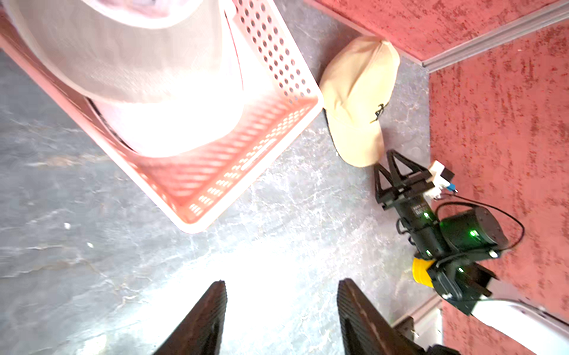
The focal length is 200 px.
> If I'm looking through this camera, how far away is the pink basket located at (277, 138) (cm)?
28.5 centimetres.
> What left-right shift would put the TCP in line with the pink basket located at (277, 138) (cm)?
Left: 0.7 centimetres.
